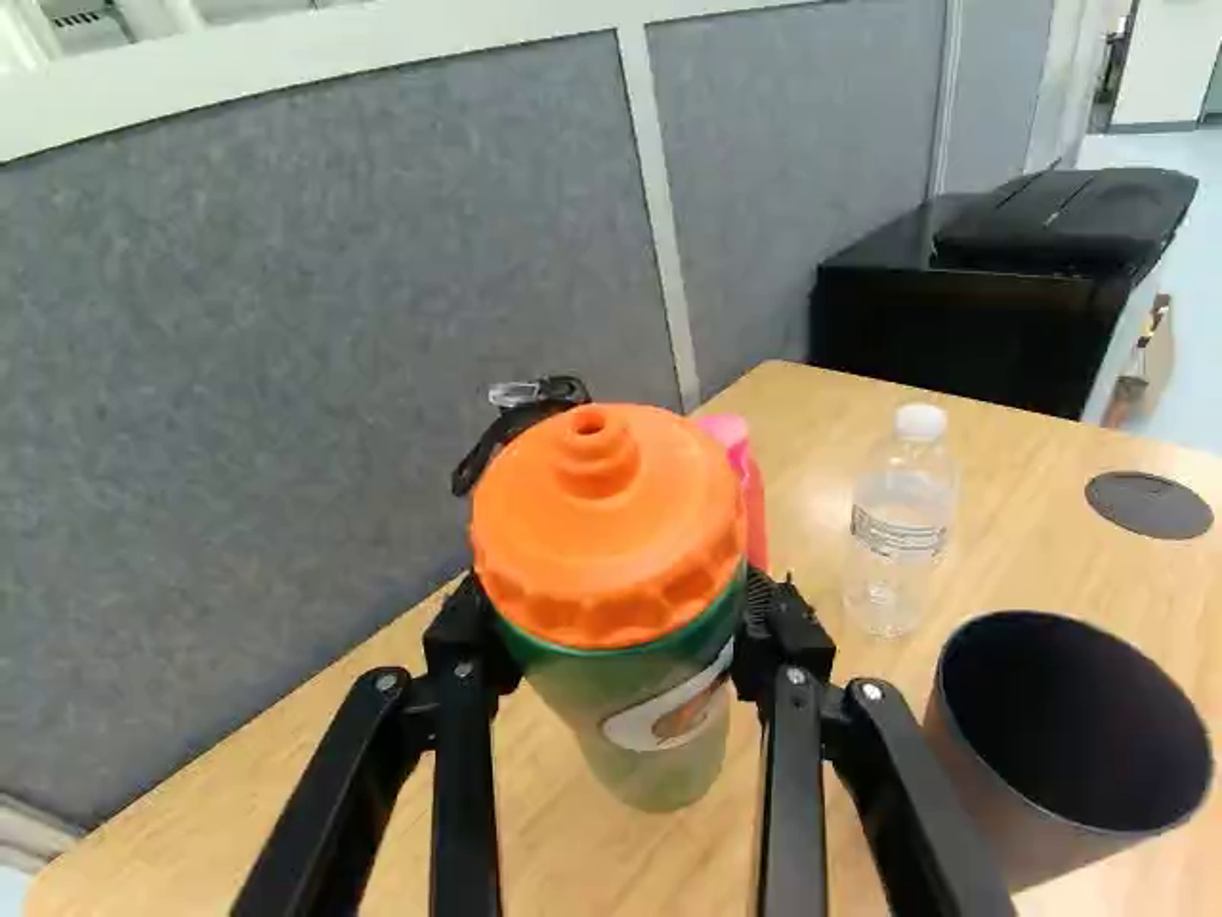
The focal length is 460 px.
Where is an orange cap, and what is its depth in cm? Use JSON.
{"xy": [608, 520], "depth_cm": 9.4}
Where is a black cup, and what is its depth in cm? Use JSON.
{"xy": [1072, 746], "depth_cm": 21.8}
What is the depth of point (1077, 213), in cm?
63.6
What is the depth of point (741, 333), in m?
0.785
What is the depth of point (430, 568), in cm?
55.4
